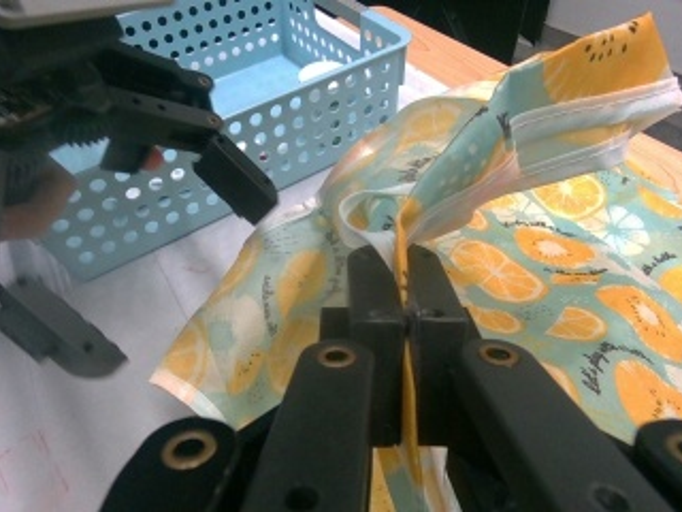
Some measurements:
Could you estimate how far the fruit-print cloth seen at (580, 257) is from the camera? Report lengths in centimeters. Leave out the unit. 26.5
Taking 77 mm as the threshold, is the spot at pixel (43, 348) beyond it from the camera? yep
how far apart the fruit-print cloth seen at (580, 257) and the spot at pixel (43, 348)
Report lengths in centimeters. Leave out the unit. 26.2
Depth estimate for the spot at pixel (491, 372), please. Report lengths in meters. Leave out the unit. 0.067
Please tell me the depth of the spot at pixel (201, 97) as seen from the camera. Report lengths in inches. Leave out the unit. 7.8
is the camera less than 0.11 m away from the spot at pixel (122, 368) nope
